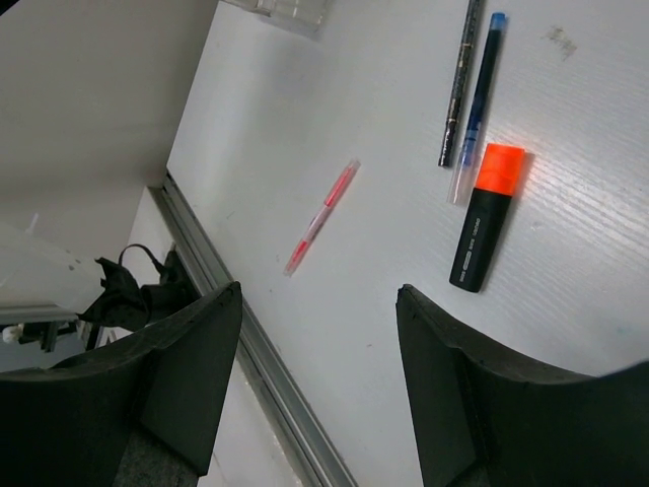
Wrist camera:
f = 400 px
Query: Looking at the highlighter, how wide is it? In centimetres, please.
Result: 2.5
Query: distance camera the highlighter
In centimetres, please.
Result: 26.9
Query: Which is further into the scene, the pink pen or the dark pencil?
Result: pink pen
